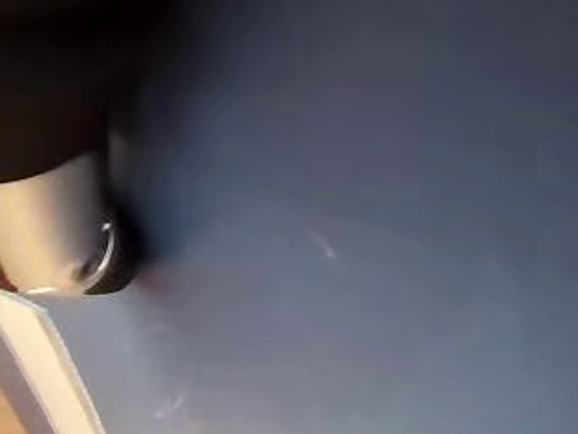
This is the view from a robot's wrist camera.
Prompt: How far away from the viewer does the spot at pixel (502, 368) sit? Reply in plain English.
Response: The spot at pixel (502, 368) is at a depth of 75 millimeters.

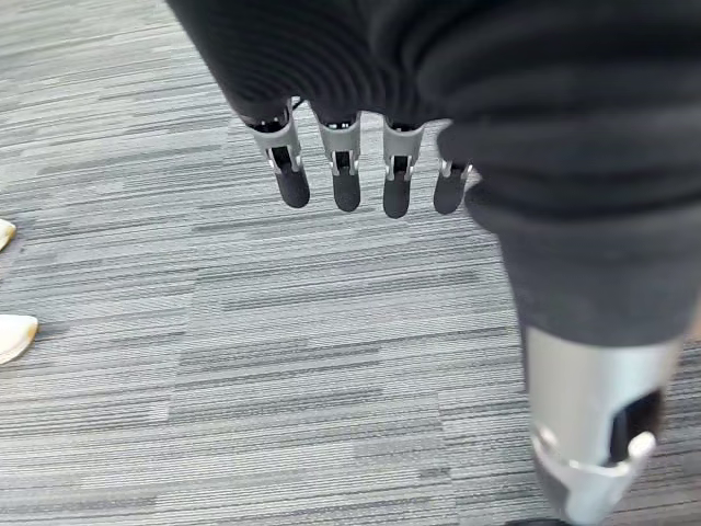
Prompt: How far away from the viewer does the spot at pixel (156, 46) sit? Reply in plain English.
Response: The spot at pixel (156, 46) is at a depth of 1078 millimeters.

